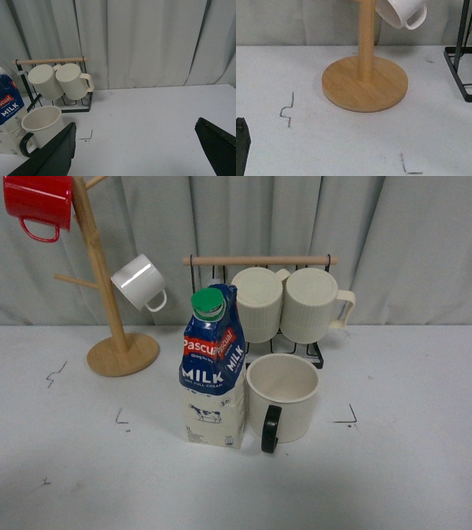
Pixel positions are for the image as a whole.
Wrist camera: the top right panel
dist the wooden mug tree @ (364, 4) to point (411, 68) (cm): 17
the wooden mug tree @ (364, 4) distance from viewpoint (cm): 45
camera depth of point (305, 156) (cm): 43
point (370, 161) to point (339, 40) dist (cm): 26
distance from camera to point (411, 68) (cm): 58
